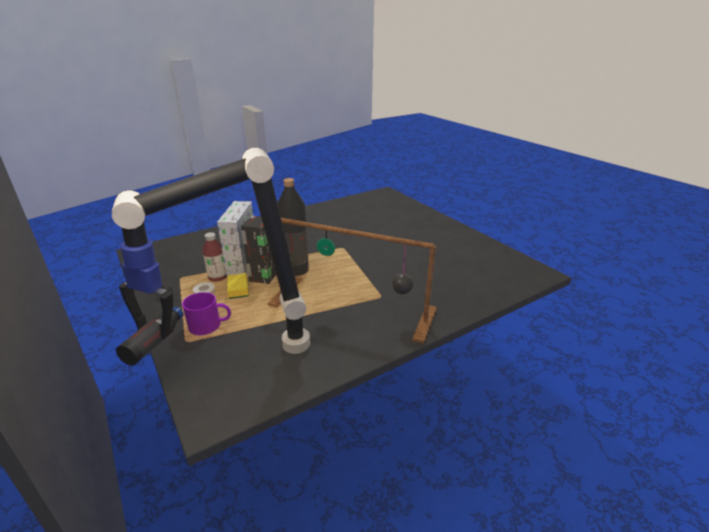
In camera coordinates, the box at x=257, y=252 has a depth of 1.31 m.
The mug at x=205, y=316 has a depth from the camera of 1.13 m.
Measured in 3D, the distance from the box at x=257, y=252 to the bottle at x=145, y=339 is 0.47 m.
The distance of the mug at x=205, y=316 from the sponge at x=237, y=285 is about 0.19 m.
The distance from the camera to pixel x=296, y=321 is 1.05 m.
